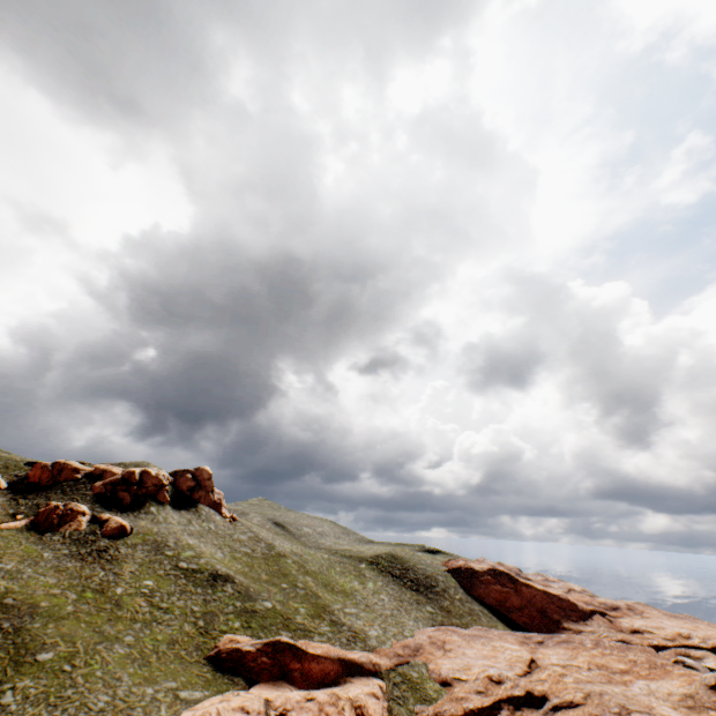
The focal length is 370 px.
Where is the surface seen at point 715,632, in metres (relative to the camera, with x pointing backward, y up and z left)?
(-64.90, -48.72, -62.91)

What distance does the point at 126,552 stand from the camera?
48.0m

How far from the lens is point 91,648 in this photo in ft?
104

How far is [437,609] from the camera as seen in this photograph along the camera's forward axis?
5899cm

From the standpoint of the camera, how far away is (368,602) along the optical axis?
55994mm

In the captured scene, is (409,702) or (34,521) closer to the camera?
(409,702)

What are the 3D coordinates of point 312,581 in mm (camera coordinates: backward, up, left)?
(-57219, -35056, 7091)

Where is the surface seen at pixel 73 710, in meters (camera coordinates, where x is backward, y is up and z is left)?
(-26.00, -25.08, 20.11)

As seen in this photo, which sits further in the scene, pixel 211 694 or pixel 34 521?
pixel 34 521

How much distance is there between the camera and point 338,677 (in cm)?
3695

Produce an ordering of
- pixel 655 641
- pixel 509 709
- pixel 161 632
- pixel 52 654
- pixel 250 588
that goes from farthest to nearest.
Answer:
pixel 655 641 → pixel 250 588 → pixel 161 632 → pixel 509 709 → pixel 52 654

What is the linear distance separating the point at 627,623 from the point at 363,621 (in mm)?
51300

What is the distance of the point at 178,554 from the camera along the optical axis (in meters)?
51.5

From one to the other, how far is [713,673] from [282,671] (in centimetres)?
4641

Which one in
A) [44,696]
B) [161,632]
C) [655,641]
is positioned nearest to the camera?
[44,696]

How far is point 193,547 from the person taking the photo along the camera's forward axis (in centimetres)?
5436

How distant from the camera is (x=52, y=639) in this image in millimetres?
31643

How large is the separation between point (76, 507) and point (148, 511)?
9651 millimetres

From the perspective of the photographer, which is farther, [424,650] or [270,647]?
[424,650]

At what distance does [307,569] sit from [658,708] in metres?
45.2

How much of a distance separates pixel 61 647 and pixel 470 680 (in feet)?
130

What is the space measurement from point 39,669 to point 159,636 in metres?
10.2

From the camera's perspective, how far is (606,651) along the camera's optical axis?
49.3 m
